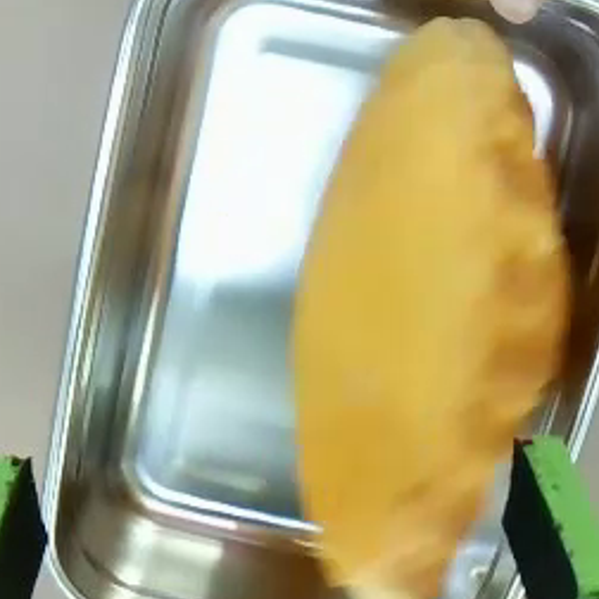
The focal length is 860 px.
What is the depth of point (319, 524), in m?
0.21
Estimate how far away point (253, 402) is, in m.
0.26
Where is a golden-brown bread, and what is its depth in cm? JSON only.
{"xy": [431, 312], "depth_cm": 19.0}
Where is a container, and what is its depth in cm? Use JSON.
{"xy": [262, 24], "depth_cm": 23.5}
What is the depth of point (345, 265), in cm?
21.0
